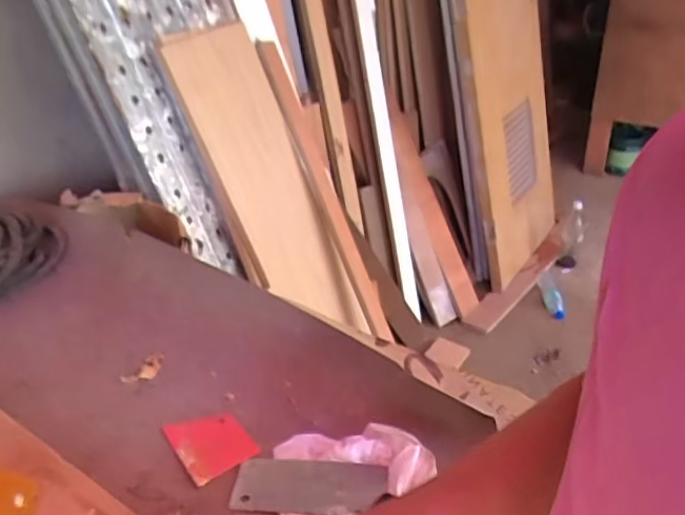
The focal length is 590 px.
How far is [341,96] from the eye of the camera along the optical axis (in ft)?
5.856

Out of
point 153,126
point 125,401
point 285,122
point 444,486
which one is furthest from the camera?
point 285,122

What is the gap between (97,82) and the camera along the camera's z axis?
3.619 ft

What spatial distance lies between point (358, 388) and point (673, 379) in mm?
525

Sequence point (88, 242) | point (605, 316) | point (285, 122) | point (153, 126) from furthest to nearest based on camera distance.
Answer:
point (285, 122), point (153, 126), point (88, 242), point (605, 316)

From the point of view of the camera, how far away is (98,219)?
1066 mm

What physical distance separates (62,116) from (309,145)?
584 millimetres

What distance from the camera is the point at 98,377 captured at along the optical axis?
30.81 inches

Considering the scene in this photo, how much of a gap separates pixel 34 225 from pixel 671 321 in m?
1.083

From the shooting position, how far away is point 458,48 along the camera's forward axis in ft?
5.601

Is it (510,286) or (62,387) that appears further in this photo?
(510,286)

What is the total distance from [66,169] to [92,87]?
13.26 inches

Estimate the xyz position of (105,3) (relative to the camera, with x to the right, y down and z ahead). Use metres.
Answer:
(-0.430, -0.460, 1.079)

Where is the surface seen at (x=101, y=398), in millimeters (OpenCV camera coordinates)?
(-302, 177, 745)

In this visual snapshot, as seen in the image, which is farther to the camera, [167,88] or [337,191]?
[337,191]

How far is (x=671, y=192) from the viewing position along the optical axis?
24.8 centimetres

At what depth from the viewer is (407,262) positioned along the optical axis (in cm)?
201.7

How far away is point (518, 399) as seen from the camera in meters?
0.655

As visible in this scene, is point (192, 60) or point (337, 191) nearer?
point (192, 60)

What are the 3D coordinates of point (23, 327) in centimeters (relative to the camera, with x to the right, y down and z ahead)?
(-46.8, 10.2, 87.5)

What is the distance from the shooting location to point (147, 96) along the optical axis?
1149 millimetres

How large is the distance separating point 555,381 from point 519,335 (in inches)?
15.17

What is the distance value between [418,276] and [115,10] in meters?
1.281
